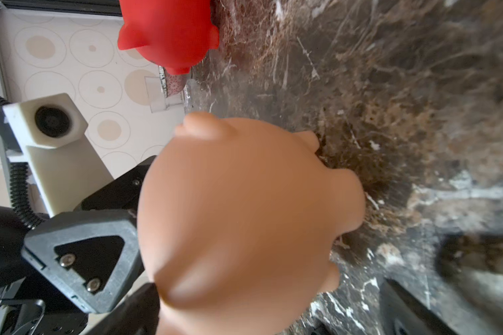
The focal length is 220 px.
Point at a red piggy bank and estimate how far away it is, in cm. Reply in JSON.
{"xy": [169, 29], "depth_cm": 24.8}
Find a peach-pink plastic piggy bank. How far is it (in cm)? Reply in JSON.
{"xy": [245, 210], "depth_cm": 9.1}
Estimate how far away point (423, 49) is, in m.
0.085
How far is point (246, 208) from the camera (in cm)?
9.1
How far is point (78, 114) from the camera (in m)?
0.171
